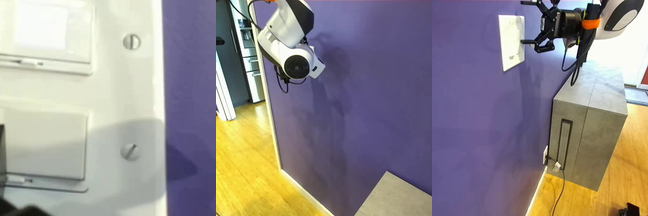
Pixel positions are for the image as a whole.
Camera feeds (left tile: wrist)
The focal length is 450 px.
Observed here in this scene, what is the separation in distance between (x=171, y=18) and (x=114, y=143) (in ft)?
0.216

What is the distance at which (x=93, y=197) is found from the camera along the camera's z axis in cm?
16.3

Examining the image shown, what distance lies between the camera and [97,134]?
170mm

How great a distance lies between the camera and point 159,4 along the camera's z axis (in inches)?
7.75

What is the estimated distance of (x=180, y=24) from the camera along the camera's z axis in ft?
0.663

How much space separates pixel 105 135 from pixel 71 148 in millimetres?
14

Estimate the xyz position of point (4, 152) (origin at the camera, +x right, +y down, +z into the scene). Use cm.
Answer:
(-3.5, 1.5, 15.1)

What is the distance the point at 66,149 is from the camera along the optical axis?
16.6 cm

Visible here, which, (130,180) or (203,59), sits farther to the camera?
(203,59)

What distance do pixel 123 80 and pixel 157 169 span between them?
37mm

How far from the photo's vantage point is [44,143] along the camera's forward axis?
6.48 inches

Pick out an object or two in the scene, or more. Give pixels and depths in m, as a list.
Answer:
- light switch (44, 143): 0.165 m

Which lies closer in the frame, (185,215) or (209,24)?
(185,215)

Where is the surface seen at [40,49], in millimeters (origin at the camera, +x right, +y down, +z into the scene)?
(-27, -23, 176)

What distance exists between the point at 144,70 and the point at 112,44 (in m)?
0.017

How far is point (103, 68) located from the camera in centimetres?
18.0

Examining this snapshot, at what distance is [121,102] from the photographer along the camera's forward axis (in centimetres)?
17.7

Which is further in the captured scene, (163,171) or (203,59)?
(203,59)
